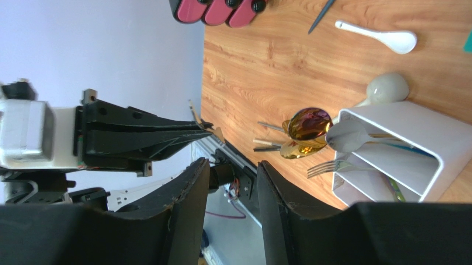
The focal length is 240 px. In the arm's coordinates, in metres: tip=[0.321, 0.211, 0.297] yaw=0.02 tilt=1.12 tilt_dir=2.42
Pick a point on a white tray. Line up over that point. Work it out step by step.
White tray: at (435, 133)
Spot straight below the gripper: (419, 115)
Gap right in the image ≈ 0.042 m
Gap up in the image ≈ -0.003 m
Image right, in the arm's axes = (cos(yaw), sin(yaw)) = (cos(0.02), sin(0.02)) = (1.000, 0.020)
Image up, in the arm's axes = (-sin(yaw), cos(yaw)) = (-0.020, 1.000)
Move = gap right × image right + gap up × image up = 0.042 × (1.000, 0.020) + (-0.003) × (-0.020, 1.000) = (0.042, -0.002) m
New position = tip + move = (0.321, 0.211) + (0.042, -0.002) = (0.363, 0.209) m
Distance to move = √(0.042² + (-0.002)²) = 0.042 m
Lined up before moving (within 0.02 m)? 0.042 ≥ 0.02, so no
